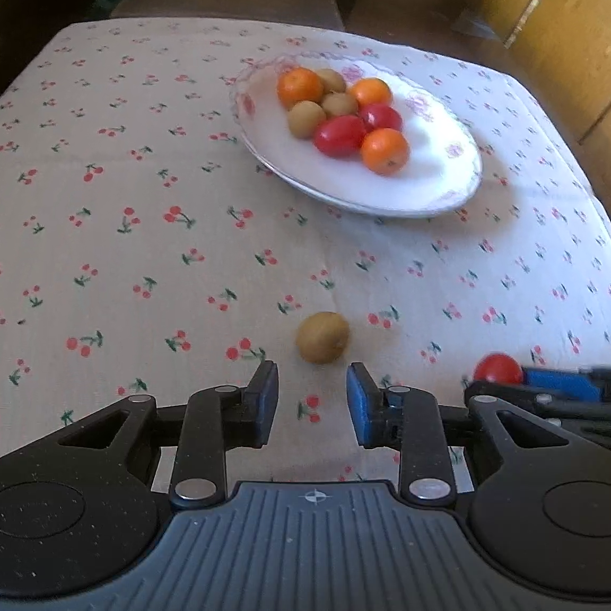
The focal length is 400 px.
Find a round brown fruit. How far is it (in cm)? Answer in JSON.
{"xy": [323, 334], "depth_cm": 18.6}
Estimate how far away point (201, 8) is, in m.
0.367
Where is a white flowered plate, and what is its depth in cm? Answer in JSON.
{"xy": [441, 176], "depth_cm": 27.6}
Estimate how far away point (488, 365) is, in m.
0.187
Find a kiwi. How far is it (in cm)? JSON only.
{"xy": [305, 116], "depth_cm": 25.5}
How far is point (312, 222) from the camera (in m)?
0.243
